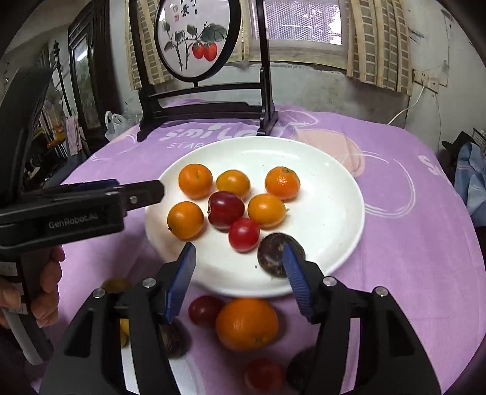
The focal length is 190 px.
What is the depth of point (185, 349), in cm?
11.5
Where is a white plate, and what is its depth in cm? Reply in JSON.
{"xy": [324, 218], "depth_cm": 19.7}
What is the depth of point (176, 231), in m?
0.18
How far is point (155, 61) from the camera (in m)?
0.81
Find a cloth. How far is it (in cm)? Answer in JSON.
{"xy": [398, 172], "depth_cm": 23.0}
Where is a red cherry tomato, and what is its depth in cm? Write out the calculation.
Location: (243, 235)
Endpoints: (244, 218), (244, 252)
Size in pixels = 252 - 218 = 34 px
Actual size ≈ 3.2 cm
Depth = focal length · actual size / size in pixels = 190 · 3.2 / 34 = 17.9 cm
